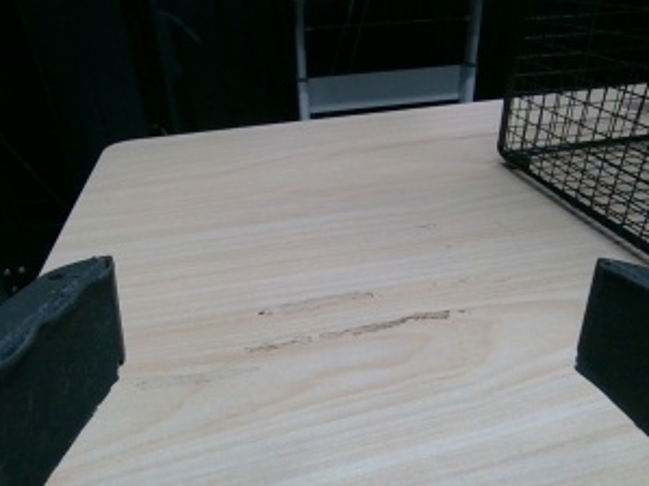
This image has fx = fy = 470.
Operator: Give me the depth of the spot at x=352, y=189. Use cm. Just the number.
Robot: 37.9
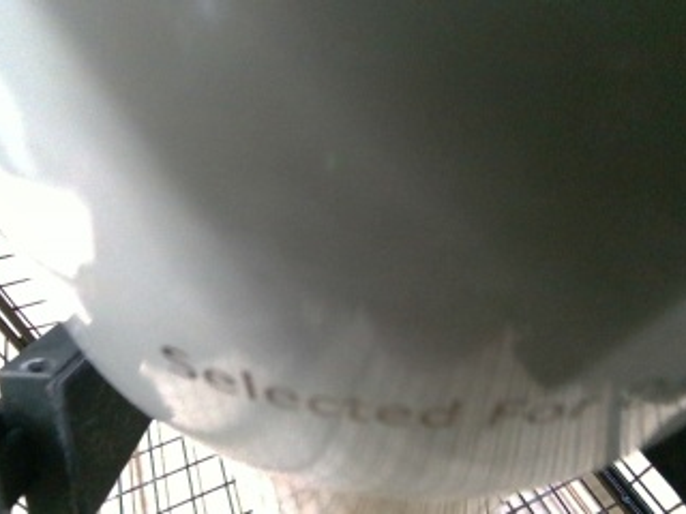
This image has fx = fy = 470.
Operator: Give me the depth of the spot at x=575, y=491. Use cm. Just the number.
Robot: 18.5
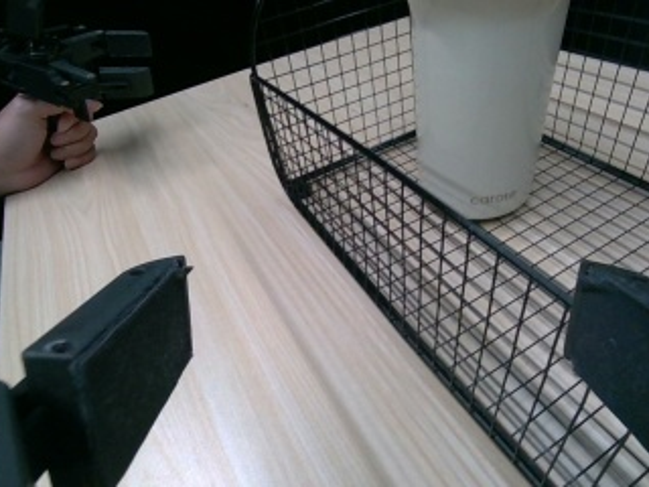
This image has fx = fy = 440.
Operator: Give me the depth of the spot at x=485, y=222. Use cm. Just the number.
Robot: 29.8
